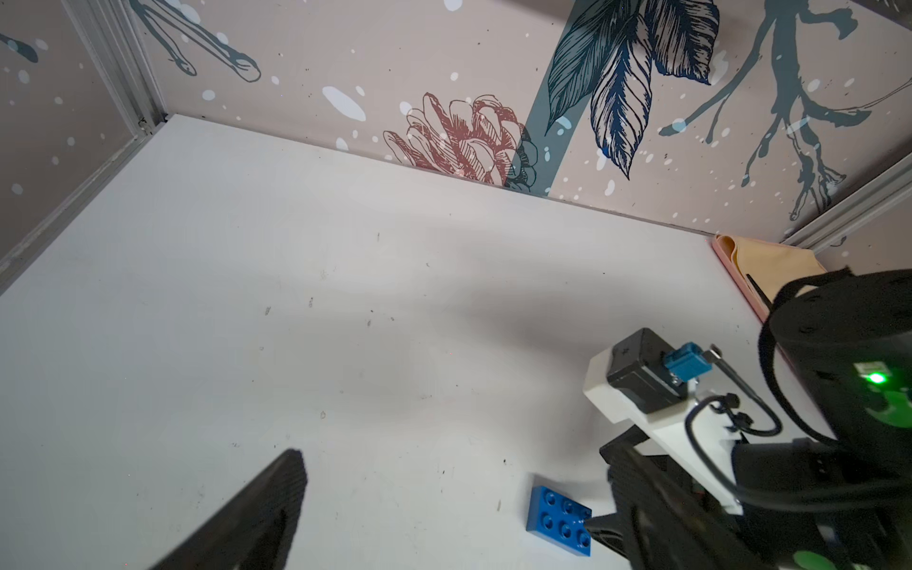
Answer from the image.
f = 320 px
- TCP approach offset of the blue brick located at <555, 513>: 3.6 inches
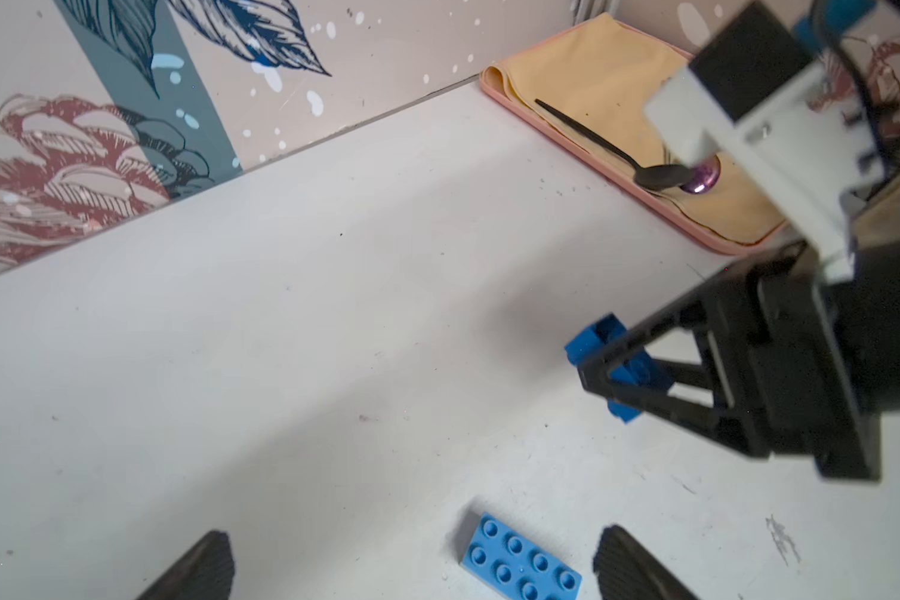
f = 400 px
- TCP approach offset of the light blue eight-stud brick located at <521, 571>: 3.3 inches
